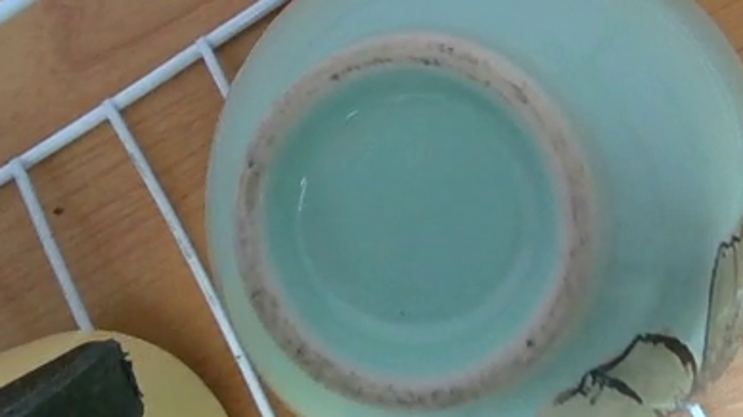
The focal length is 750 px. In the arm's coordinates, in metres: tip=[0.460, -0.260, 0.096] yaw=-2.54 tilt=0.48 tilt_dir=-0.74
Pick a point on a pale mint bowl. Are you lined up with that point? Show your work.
Pale mint bowl: pixel (495, 169)
Where the gripper would land: (491, 368)
Gap right in the picture ≈ 0.000 m
Gap up in the picture ≈ 0.027 m
Picture right, in the arm's axes = (cos(yaw), sin(yaw)) = (cos(-2.54), sin(-2.54)) = (-0.824, -0.566)
Picture up, in the arm's axes = (-sin(yaw), cos(yaw)) = (0.566, -0.824)
Move = gap right × picture right + gap up × picture up = 0.000 × (-0.824, -0.566) + 0.027 × (0.566, -0.824) = (0.015, -0.022) m
Target = tip + move = (0.460, -0.260) + (0.015, -0.022) = (0.475, -0.282) m
Length of the move = √(0.015² + (-0.022)²) = 0.027 m
Lined up (within 0.02 m)? 0.027 ≥ 0.02, so no
